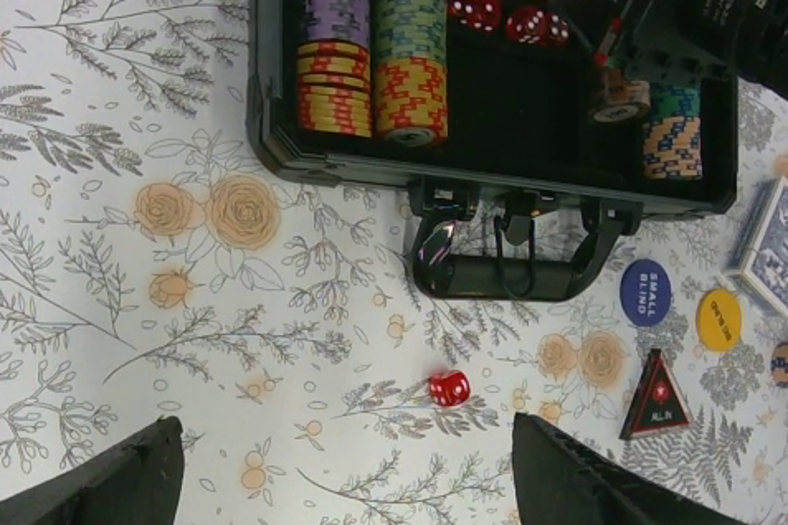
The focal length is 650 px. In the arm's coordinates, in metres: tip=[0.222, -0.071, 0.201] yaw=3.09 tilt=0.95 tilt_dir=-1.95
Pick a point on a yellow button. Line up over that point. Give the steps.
Yellow button: at (719, 321)
Spot straight below the gripper: (187, 393)
Gap right in the picture ≈ 0.398 m
Gap up in the picture ≈ 0.046 m
Picture right, in the arm's axes = (cos(yaw), sin(yaw)) = (cos(3.09), sin(3.09)) = (-0.999, 0.052)
Picture up, in the arm's axes = (-sin(yaw), cos(yaw)) = (-0.052, -0.999)
Move = gap right * picture right + gap up * picture up = 0.398 * (-0.999, 0.052) + 0.046 * (-0.052, -0.999) = (-0.400, -0.025) m
Target = tip + move = (0.222, -0.071) + (-0.400, -0.025) = (-0.178, -0.096) m
Length of the move = sqrt((-0.400)^2 + (-0.025)^2) = 0.401 m
Already lined up (within 0.02 m)? 0.401 >= 0.02, so no
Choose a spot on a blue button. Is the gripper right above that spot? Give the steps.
Blue button: at (646, 296)
Spot straight below the gripper: (187, 393)
Gap right in the picture ≈ 0.318 m
Gap up in the picture ≈ 0.061 m
Picture right, in the arm's axes = (cos(yaw), sin(yaw)) = (cos(3.09), sin(3.09)) = (-0.999, 0.052)
Picture up, in the arm's axes = (-sin(yaw), cos(yaw)) = (-0.052, -0.999)
Move = gap right * picture right + gap up * picture up = 0.318 * (-0.999, 0.052) + 0.061 * (-0.052, -0.999) = (-0.321, -0.044) m
Target = tip + move = (0.222, -0.071) + (-0.321, -0.044) = (-0.099, -0.115) m
Length of the move = sqrt((-0.321)^2 + (-0.044)^2) = 0.324 m
Lined up (within 0.02 m)? 0.324 >= 0.02, so no
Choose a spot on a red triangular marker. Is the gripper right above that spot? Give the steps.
Red triangular marker: at (658, 411)
Spot straight below the gripper: (187, 393)
Gap right in the picture ≈ 0.326 m
Gap up in the picture ≈ -0.020 m
Picture right, in the arm's axes = (cos(yaw), sin(yaw)) = (cos(3.09), sin(3.09)) = (-0.999, 0.052)
Picture up, in the arm's axes = (-sin(yaw), cos(yaw)) = (-0.052, -0.999)
Move = gap right * picture right + gap up * picture up = 0.326 * (-0.999, 0.052) + (-0.020) * (-0.052, -0.999) = (-0.325, 0.037) m
Target = tip + move = (0.222, -0.071) + (-0.325, 0.037) = (-0.103, -0.034) m
Length of the move = sqrt((-0.325)^2 + 0.037^2) = 0.327 m
Lined up (within 0.02 m)? 0.327 >= 0.02, so no
